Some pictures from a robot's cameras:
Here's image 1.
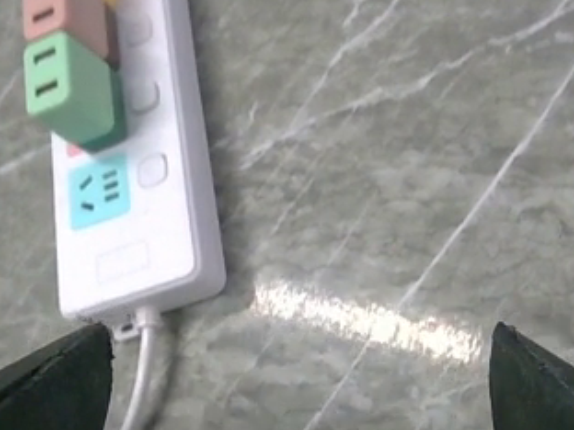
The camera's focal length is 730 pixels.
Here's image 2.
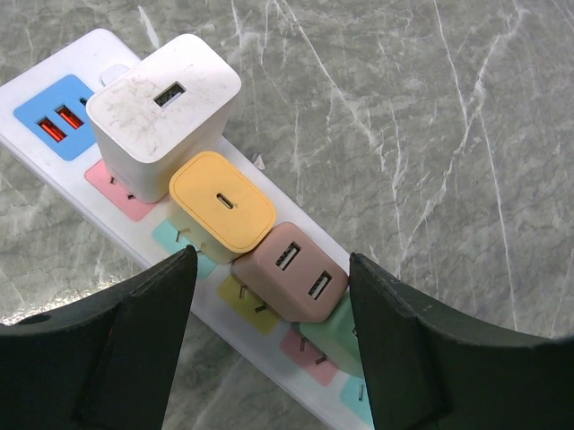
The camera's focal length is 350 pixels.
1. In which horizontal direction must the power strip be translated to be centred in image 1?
Right
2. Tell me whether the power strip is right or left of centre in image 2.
Left
